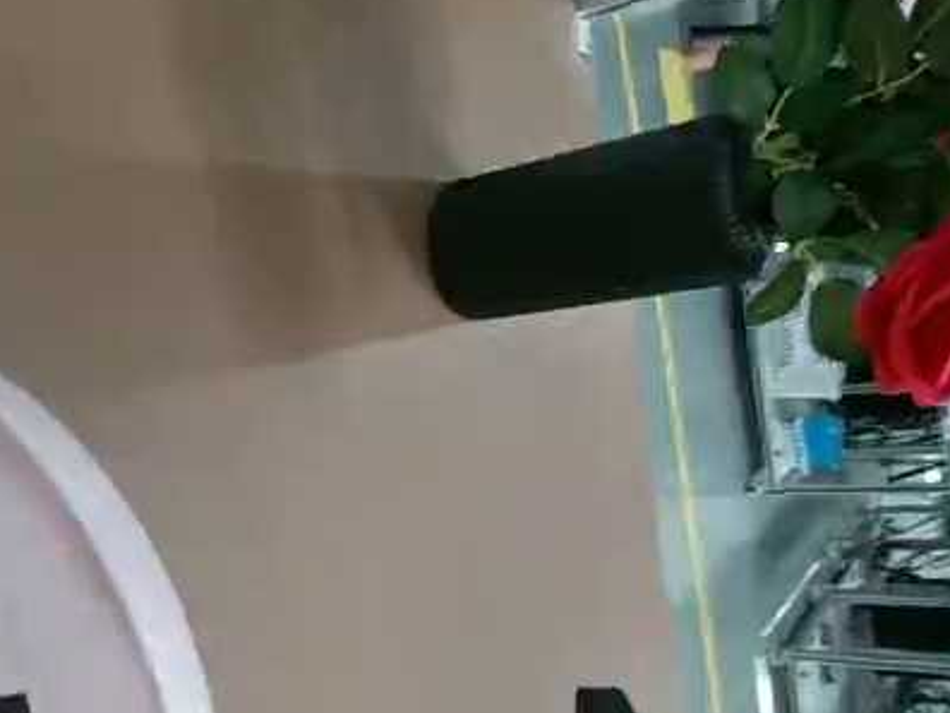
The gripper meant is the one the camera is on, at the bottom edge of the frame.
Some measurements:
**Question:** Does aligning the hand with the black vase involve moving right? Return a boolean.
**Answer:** True

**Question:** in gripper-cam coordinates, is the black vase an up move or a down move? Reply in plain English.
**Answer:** For the fingers to point right at the black vase, the wrist-cam view says move up.

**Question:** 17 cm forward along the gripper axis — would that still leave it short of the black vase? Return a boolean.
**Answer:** True

